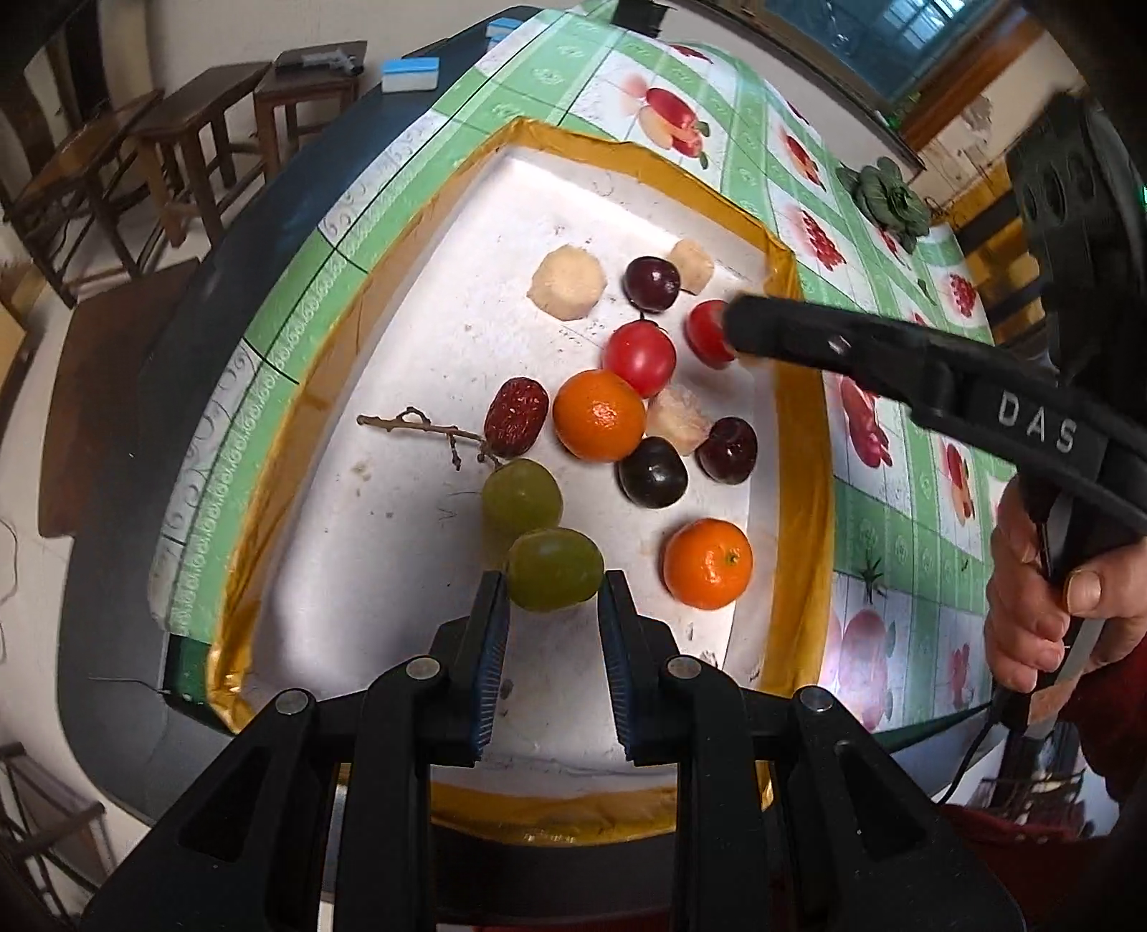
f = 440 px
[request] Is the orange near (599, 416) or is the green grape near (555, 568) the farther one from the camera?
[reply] The orange.
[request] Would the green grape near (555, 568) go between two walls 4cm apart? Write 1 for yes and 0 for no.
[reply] 1
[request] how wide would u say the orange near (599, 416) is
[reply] 1.3in.
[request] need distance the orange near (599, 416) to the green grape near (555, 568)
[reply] 2.4in.
